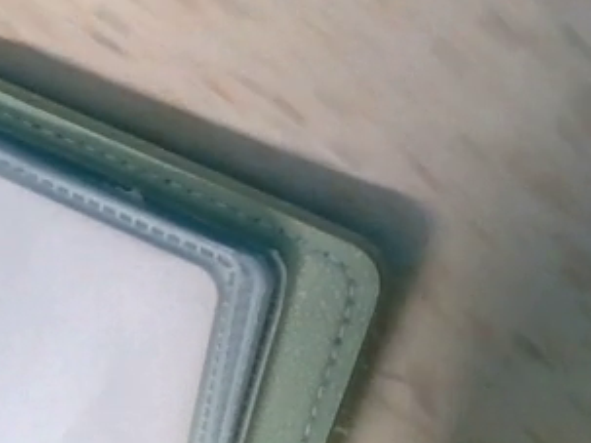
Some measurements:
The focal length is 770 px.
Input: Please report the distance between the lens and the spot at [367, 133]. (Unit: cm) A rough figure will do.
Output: Its depth is about 9 cm.
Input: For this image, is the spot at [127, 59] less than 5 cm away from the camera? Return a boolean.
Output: False
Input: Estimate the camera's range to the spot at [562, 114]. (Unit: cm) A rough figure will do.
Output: Close to 8 cm.
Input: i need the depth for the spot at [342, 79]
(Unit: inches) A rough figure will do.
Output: The depth is 3 in.
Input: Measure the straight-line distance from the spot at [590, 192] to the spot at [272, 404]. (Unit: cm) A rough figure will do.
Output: The distance is about 5 cm.
